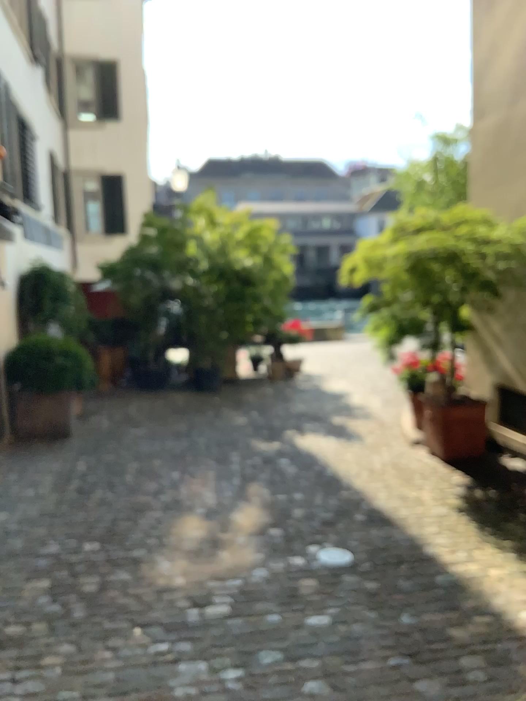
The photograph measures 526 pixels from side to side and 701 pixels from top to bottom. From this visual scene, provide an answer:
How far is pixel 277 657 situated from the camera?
2424 mm

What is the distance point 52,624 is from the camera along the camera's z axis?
2711mm

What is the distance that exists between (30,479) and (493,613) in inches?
146

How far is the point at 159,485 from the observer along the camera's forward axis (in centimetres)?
483

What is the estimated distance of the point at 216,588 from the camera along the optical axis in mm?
3029

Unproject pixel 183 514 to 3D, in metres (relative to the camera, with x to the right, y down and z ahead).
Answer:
(-0.56, 1.16, 4.13)

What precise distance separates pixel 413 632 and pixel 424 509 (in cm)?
160

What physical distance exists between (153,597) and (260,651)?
0.71 meters

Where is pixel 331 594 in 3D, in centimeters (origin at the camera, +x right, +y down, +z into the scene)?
(33, 122, 295)

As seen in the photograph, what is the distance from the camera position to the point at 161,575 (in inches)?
126

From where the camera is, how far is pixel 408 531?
3764mm

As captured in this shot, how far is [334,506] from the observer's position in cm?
428

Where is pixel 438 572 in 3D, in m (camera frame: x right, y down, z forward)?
(0.94, 1.20, 3.19)

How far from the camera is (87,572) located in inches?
127

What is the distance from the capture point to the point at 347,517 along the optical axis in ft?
13.3
